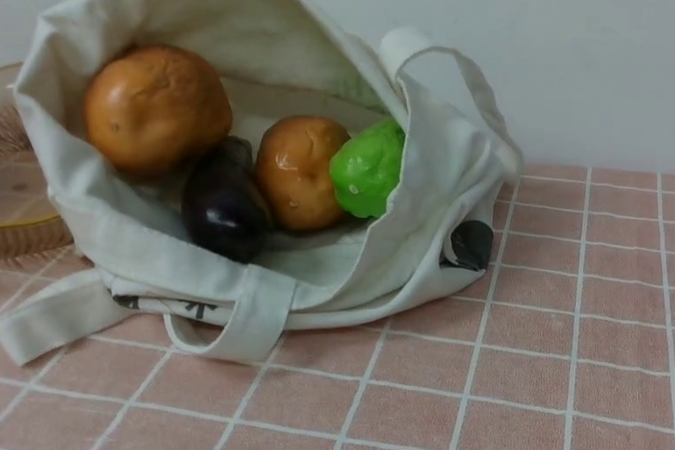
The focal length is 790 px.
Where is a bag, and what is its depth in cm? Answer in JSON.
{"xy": [212, 291], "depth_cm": 37.2}
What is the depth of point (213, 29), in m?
0.424
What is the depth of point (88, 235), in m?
0.377
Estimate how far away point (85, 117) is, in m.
0.396
